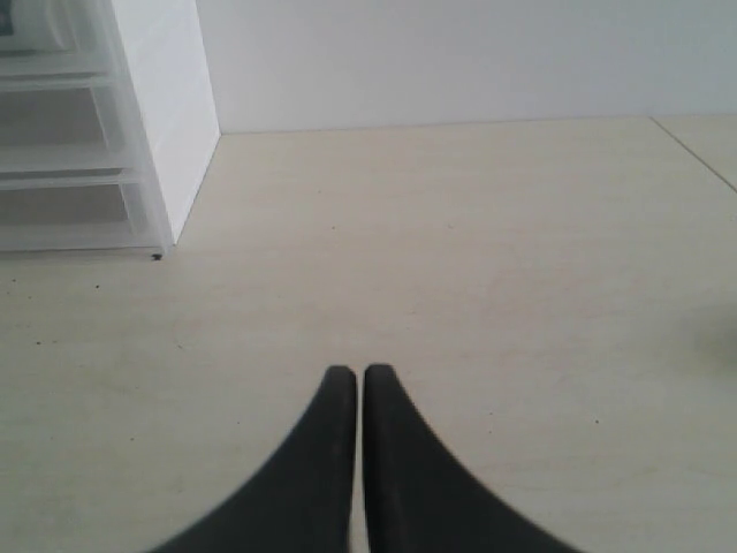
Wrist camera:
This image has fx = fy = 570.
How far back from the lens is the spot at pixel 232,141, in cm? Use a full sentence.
The z-distance from the camera to the spot at pixel 232,141 is 65.7 cm.
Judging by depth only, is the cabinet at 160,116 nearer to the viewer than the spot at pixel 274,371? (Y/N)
N
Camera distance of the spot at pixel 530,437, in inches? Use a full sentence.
From the lens, the spot at pixel 530,437 is about 12.4 in away.
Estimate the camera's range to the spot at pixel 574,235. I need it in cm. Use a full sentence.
From the lens, the spot at pixel 574,235 is about 47.5 cm away.
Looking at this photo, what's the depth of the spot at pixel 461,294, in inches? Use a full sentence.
The camera is separated from the spot at pixel 461,294 by 16.4 in.
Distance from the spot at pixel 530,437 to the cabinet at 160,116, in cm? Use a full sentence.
The real-world distance between the cabinet at 160,116 and the spot at pixel 530,437 is approximately 36.0 cm.
